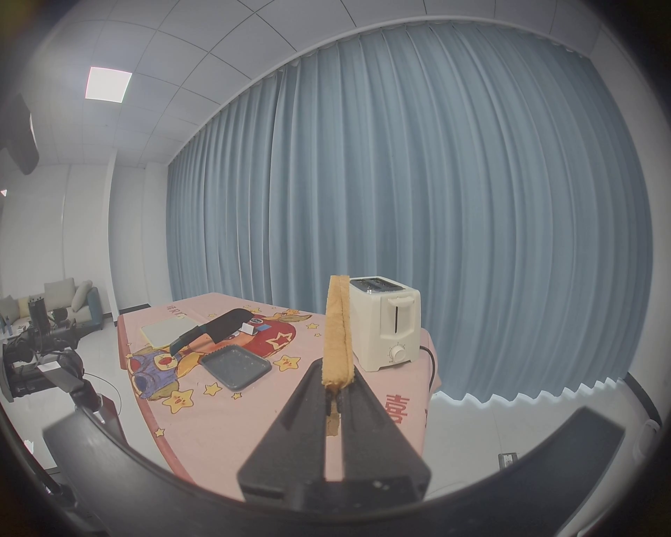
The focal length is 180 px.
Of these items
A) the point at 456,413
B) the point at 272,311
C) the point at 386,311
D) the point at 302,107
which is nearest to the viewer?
the point at 386,311

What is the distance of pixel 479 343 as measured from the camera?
2.738ft

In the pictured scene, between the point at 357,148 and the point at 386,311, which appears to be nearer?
the point at 386,311

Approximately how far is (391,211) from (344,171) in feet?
1.265

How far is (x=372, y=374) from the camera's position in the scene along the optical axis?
0.328m

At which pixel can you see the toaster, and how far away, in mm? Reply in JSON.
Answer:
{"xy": [385, 321], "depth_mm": 329}

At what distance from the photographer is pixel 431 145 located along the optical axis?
824 mm

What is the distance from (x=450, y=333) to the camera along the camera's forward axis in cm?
93.1

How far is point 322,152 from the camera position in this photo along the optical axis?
110.5cm

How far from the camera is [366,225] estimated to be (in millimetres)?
1042

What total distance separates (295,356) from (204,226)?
2202mm

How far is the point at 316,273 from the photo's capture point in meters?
1.219

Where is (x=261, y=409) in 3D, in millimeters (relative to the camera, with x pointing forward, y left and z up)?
(236, 120, -230)

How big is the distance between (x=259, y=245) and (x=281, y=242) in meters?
0.242

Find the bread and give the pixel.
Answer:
(338,329)

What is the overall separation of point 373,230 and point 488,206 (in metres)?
0.646

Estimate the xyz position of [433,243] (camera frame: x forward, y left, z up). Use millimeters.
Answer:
(926, -544, 140)

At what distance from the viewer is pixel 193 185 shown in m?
1.983

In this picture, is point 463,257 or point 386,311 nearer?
point 386,311
